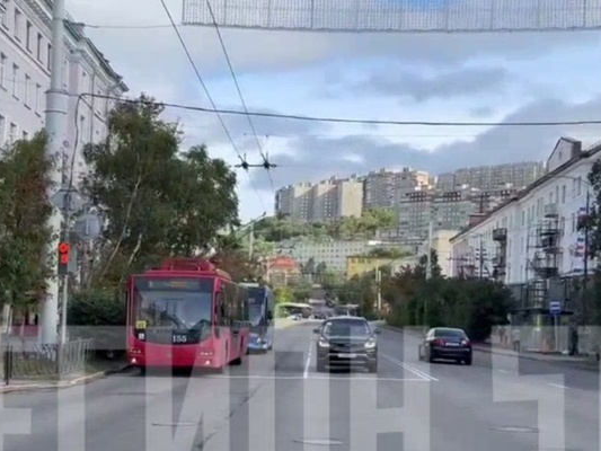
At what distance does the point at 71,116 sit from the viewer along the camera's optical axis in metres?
65.4

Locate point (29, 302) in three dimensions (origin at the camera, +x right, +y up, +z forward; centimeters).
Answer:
(-687, -196, 3074)

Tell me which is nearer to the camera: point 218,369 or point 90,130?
point 218,369

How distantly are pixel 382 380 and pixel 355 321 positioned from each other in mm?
5286

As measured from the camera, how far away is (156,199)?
47.7 meters

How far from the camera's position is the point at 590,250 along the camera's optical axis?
170ft

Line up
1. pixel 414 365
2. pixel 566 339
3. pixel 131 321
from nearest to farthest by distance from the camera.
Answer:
pixel 131 321, pixel 414 365, pixel 566 339

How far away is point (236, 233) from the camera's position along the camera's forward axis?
200 feet

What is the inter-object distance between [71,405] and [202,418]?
389 cm

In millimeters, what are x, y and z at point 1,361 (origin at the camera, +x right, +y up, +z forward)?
(-6958, -3164, 28212)

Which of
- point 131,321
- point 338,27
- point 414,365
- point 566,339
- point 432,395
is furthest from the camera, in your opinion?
point 566,339

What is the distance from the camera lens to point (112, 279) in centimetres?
4785

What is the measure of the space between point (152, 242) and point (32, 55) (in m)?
18.9

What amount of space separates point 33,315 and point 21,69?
21741mm

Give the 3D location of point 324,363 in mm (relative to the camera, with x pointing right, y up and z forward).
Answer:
(692, -4042, 35574)

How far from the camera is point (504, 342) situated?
258ft

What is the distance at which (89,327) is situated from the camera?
1455 inches

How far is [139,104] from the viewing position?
48111mm

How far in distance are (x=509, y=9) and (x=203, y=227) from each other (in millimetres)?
32147

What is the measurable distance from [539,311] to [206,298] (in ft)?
132

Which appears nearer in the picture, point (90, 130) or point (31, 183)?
point (31, 183)

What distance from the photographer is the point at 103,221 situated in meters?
46.0

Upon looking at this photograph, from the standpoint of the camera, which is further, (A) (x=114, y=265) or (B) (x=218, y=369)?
(A) (x=114, y=265)
